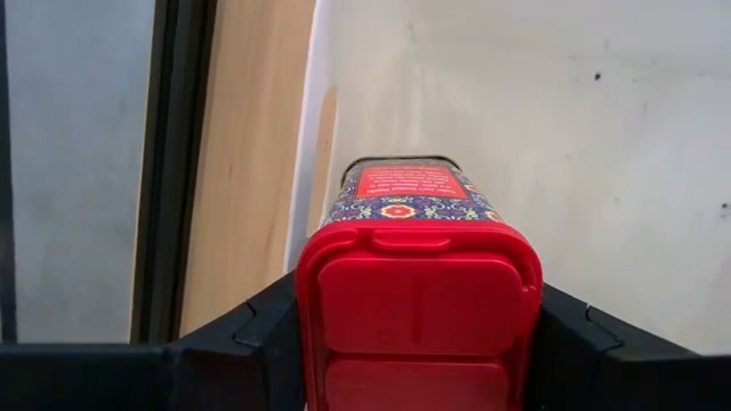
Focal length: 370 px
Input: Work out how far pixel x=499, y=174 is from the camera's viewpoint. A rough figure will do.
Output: around 7 inches
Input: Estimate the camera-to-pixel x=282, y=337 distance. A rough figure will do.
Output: around 3 inches
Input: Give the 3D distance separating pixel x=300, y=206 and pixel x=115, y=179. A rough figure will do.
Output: around 49 inches
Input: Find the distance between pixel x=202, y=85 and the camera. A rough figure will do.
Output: around 8 inches
